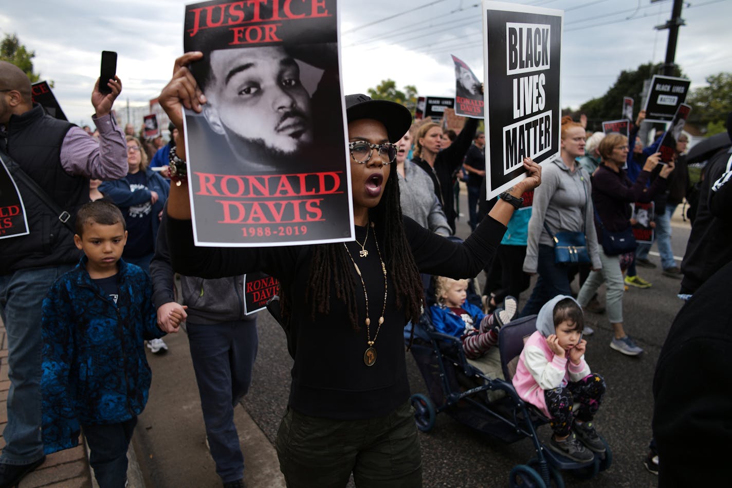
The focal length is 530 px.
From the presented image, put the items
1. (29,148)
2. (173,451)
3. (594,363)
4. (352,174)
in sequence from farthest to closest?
(594,363) > (173,451) > (29,148) > (352,174)

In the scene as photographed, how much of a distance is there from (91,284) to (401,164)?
2.67 metres

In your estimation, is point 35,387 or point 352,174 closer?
point 352,174

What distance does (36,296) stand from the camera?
105 inches

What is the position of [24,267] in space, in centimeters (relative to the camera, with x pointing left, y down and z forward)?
(172, 12, 267)

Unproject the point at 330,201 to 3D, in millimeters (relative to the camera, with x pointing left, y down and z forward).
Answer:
(98, -116, 1457)

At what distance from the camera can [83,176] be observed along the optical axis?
9.23 feet

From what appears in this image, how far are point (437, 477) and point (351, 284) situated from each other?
6.32ft

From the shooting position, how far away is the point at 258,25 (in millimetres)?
1329

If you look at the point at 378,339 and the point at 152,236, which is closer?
the point at 378,339

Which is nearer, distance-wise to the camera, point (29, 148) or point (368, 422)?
point (368, 422)

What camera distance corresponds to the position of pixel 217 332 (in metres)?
2.80

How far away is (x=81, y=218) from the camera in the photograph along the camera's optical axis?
101 inches

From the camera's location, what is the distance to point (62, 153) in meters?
2.71

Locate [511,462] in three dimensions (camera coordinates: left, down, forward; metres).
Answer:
(-0.90, 1.35, 3.27)

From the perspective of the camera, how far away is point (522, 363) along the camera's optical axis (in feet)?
10.1

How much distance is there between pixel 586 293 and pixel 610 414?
187 cm

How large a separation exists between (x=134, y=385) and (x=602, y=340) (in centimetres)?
434

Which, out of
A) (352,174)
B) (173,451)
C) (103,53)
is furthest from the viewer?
(173,451)

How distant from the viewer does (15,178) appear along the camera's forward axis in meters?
2.65

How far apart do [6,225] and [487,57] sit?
93.9 inches

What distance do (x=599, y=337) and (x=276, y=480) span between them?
362 centimetres

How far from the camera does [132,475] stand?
302 cm
